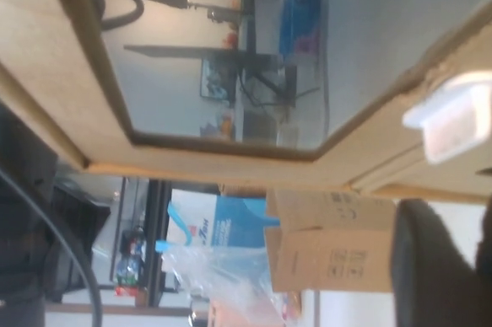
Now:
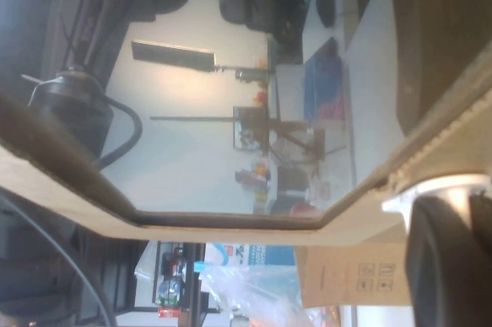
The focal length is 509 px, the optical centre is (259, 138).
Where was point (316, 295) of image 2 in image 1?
[286, 279]
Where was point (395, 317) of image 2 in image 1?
[358, 303]
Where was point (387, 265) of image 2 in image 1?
[359, 252]
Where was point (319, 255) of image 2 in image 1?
[293, 240]
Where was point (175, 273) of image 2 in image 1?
[133, 251]
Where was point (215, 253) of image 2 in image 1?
[178, 233]
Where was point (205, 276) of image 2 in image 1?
[168, 255]
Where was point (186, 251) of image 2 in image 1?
[146, 229]
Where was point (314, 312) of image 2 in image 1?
[276, 295]
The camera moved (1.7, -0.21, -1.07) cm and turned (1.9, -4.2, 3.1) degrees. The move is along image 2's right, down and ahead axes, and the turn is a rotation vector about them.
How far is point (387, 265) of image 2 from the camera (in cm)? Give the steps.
In image 1: (359, 252)
Lens distortion: small
With the camera's turn undone = (359, 252) rotated by (-1.9, 4.2, -3.1) degrees = (406, 265)
Shift in x = 406 - 387 = 19 px
Pixels from centre = 406 - 259 = 147 px
Depth = (focal length * move right - pixels from centre * move ahead) / shift = (509 * 1.7 - 147 * (-1.07)) / 19 = (865.3 - (-157.29)) / 19 = 1022.59 / 19 = 53.8 cm
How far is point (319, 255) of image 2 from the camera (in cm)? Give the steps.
In image 1: (293, 240)
Lens distortion: small
With the camera's turn undone = (293, 240) rotated by (-1.9, 4.2, -3.1) degrees = (337, 256)
Shift in x = 337 - 319 = 18 px
Pixels from centre = 337 - 259 = 78 px
Depth = (focal length * move right - pixels from centre * move ahead) / shift = (509 * 1.7 - 78 * (-1.07)) / 18 = (865.3 - (-83.46)) / 18 = 948.76 / 18 = 52.7 cm
